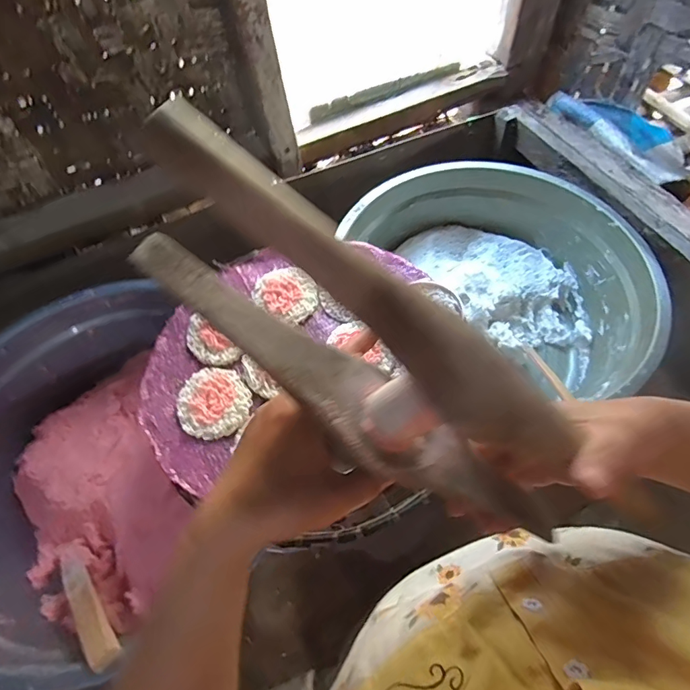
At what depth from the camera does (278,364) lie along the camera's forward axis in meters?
0.22

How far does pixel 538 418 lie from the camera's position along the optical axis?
21.4 centimetres

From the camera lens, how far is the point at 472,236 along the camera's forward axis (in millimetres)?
724

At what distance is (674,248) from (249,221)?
1.930 feet

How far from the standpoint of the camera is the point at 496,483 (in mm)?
279

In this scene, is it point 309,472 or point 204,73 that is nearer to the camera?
point 309,472

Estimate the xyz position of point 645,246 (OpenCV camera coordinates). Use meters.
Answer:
(0.389, -0.128, 0.561)

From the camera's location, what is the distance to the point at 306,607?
0.53m

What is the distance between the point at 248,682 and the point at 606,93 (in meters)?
1.03

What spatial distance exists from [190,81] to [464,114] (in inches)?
21.83

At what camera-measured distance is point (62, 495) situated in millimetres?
559

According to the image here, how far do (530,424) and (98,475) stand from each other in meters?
0.55

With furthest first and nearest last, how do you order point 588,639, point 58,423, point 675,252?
point 58,423
point 675,252
point 588,639

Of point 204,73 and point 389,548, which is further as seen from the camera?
point 204,73

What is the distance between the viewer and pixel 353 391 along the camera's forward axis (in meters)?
0.24

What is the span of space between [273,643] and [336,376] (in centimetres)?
44.5

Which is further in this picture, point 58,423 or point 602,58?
point 602,58

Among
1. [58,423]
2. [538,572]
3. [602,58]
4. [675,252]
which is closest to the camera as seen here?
[538,572]

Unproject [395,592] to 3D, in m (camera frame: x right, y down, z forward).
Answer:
(0.043, 0.206, 0.370)

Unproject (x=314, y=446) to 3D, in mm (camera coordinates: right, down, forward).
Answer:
(-16, 55, 239)

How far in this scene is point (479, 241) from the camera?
0.72m

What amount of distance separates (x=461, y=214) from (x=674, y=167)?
1.202ft

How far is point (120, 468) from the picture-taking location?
0.57 metres
